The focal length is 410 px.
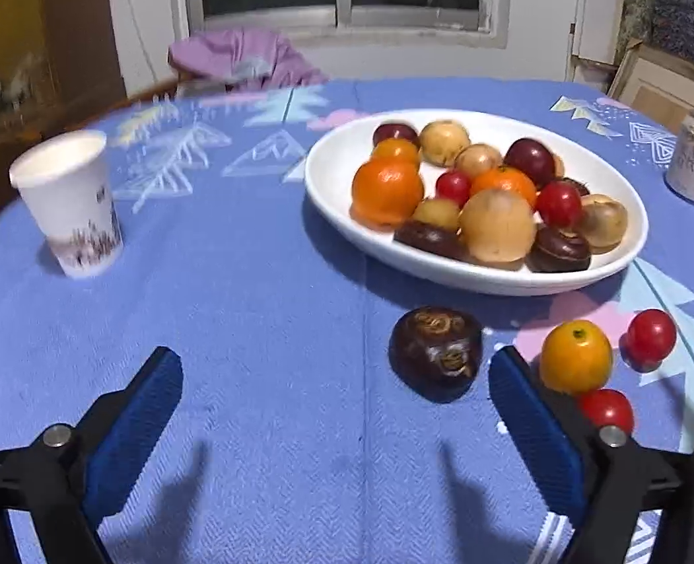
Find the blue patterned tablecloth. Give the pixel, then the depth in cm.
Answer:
[242,335], 20.9 cm

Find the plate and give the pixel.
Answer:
[341, 194]

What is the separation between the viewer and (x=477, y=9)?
1.22 metres

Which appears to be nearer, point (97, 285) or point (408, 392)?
point (408, 392)

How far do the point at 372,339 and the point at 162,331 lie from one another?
4.53 inches

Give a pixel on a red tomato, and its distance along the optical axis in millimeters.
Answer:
(650, 339), 169 millimeters

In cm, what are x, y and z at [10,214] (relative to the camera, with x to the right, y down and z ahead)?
(-33.6, -5.8, 29.9)

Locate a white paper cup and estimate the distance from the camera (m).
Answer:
[67,203], 0.203 m

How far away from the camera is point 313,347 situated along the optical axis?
0.20m

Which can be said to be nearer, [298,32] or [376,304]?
[376,304]

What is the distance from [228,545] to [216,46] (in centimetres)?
114.3

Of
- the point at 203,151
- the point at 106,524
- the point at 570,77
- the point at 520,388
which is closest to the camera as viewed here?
the point at 520,388

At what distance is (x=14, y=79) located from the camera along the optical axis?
0.91 metres

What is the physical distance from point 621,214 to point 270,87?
0.95 meters

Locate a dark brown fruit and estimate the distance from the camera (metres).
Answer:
(435, 351), 0.174 metres

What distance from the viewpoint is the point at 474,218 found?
0.21 metres

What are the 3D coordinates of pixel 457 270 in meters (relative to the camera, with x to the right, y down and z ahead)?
(0.052, -0.005, 0.187)

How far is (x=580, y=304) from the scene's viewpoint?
0.22 m

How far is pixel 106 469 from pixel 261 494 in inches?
3.62

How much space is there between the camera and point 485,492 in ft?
0.47

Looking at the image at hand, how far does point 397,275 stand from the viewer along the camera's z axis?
24.2 centimetres

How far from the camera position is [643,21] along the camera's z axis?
3.452ft
